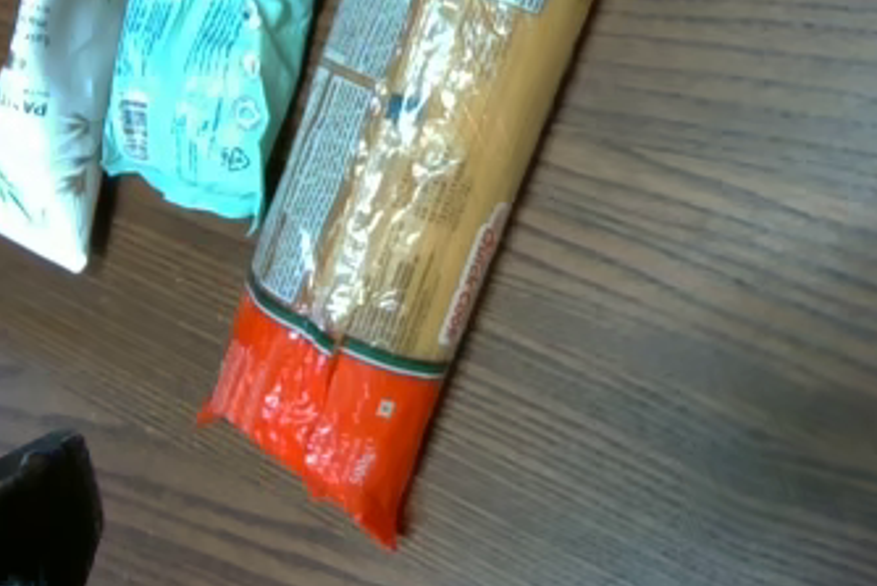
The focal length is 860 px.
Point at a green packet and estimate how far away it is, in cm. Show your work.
Location: (211, 51)
Endpoints: (127, 19), (301, 58)
Size in pixels = √((301 − 127)² + (58 − 19)²) = 178 px
True size ≈ 7.2 cm
Depth = focal length × true size / size in pixels = 860 × 7.2 / 178 = 34.8 cm
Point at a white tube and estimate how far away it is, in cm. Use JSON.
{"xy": [24, 174], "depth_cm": 35.0}
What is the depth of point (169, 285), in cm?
35.4
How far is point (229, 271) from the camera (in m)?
0.341
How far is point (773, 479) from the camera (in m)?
0.252
